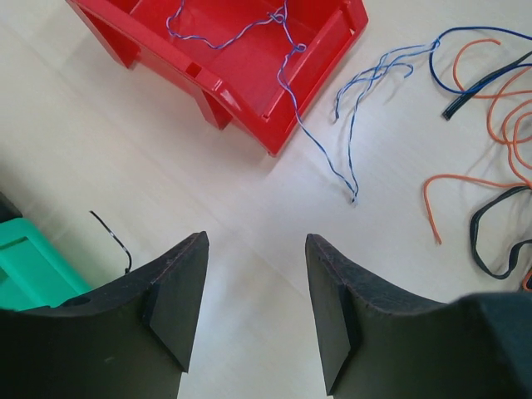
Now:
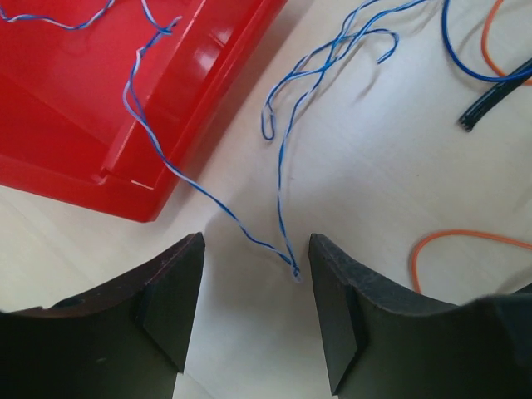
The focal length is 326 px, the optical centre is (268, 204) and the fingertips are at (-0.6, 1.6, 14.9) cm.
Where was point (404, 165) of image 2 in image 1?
[413, 137]
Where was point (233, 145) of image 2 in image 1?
[313, 122]
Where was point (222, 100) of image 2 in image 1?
[320, 89]
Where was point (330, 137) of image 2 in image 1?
[371, 120]
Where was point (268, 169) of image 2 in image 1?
[334, 136]
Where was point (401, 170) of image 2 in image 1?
[412, 139]
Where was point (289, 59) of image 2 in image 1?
[347, 76]
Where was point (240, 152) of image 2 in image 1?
[317, 126]
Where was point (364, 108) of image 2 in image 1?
[390, 106]
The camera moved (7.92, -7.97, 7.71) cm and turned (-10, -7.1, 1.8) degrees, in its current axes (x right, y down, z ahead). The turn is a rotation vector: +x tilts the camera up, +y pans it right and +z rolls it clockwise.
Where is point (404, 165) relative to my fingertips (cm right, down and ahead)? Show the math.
Same point in image 1: (413, 137)
Lens distortion: small
Without the rotation = (413, 137) rotated by (10, 7.1, -1.8) degrees = (471, 62)
Disparity in y = 62 − 165 = -103 px
Pixels from centre = 62 − 204 = -142 px
Depth = (focal length × move down − pixels from centre × move ahead) ÷ disparity = (326 × (-7.97) − (-142) × 7.71) ÷ (-103) = (-2598.22 − (-1094.82)) ÷ (-103) = -1503.4 ÷ (-103) = 14.6 cm
Right of the camera = (x − centre x) × depth ÷ focal length = (404 − 268) × 14.6 ÷ 326 = 6.1 cm
Down from the camera = (y − centre y) × depth ÷ focal length = (165 − 204) × 14.6 ÷ 326 = -1.7 cm
From the fingertips = (right, down, depth) − fingertips = (6.1, -1.7, 14.6) − (-0.6, 1.6, 14.9) = (6.7, -3.3, -0.3) cm
If I closed now, would that point be between the fingertips? no
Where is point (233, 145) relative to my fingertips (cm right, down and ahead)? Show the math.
Same point in image 1: (313, 122)
Lens distortion: small
Without the rotation = (313, 122) rotated by (10, 7.1, -1.8) degrees = (356, 53)
Disparity in x = 356 − 233 = 123 px
Pixels from centre = 356 − 268 = 88 px
Depth = (focal length × move right − pixels from centre × move ahead) ÷ disparity = (326 × 7.92 − 88 × 7.71) ÷ 123 = (2581.92 − 678.48) ÷ 123 = 1903.44 ÷ 123 = 15.5 cm
Right of the camera = (x − centre x) × depth ÷ focal length = (233 − 268) × 15.5 ÷ 326 = -1.7 cm
Down from the camera = (y − centre y) × depth ÷ focal length = (145 − 204) × 15.5 ÷ 326 = -2.8 cm
From the fingertips = (right, down, depth) − fingertips = (-1.7, -2.8, 15.5) − (-0.6, 1.6, 14.9) = (-1.1, -4.4, 0.6) cm
If I closed now, would that point be between the fingertips? no
